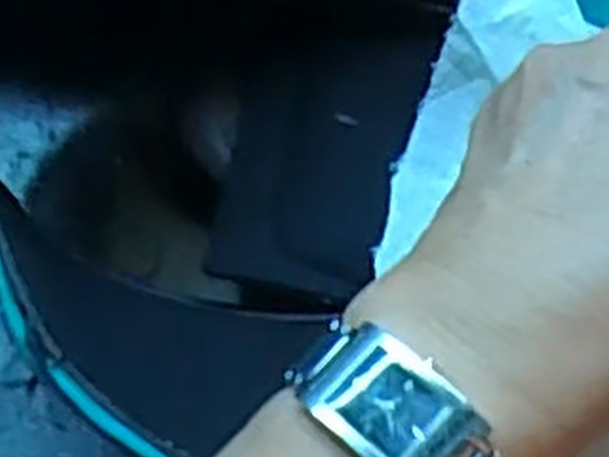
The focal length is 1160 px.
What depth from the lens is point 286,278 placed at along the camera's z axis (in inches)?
12.73

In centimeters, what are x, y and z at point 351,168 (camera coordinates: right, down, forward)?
(1.4, -1.7, 33.8)

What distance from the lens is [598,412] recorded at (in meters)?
0.225

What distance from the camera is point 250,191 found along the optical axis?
1.110 ft

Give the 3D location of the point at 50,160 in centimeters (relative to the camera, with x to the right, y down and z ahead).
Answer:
(-7.9, -2.1, 38.3)

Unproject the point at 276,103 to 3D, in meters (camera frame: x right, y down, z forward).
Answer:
(-0.008, -0.037, 0.353)

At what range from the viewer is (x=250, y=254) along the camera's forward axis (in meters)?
0.328

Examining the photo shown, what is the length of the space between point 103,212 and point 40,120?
42mm

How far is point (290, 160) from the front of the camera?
1.123ft

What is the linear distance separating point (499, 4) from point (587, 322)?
0.132 m

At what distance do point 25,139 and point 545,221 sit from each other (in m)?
0.202

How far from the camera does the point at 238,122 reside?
0.351 metres

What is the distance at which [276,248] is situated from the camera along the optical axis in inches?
12.93

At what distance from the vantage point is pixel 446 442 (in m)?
0.213

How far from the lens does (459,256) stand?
23.9 centimetres

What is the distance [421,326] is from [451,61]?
0.122 meters
